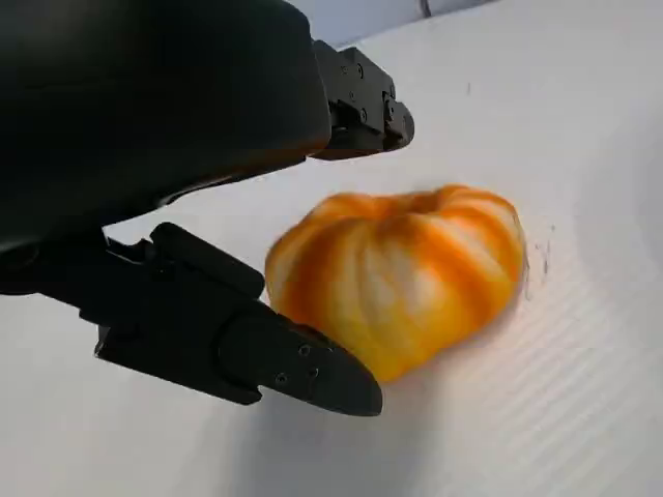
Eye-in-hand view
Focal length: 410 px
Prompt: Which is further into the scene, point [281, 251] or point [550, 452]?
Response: Point [281, 251] is the farther one.

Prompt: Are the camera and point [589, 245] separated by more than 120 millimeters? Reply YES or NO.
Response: YES

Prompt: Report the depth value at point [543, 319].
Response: The camera is 141 millimeters from point [543, 319].

